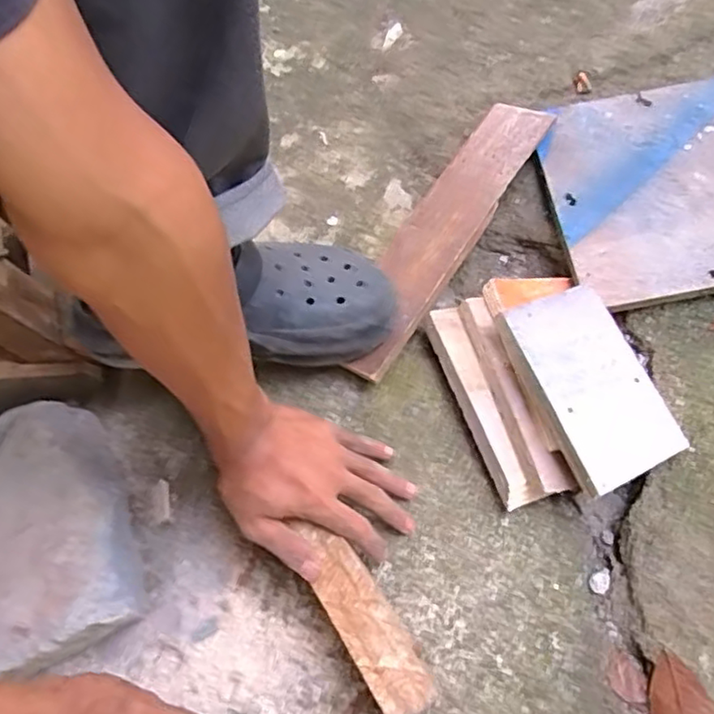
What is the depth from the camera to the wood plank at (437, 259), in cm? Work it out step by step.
Edge pixels: (528, 108), (347, 370)
Actual size parallel to the image plane ≈ 32.7 cm
Size in the image = √((528 − 347)² + (370 − 108)²) = 318 px
Focal length ≈ 630 px
Distance from the camera = focal length × actual size / size in the image = 630 × 32.7 / 318 = 64.8 cm
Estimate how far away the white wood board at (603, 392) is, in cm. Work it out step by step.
Edge pixels: (534, 299), (640, 476)
Actual size parallel to the image plane ≈ 18.0 cm
Size in the image = √((640 − 534)² + (476 − 299)²) = 206 px
Distance from the camera = focal length × actual size / size in the image = 630 × 18.0 / 206 = 55.0 cm
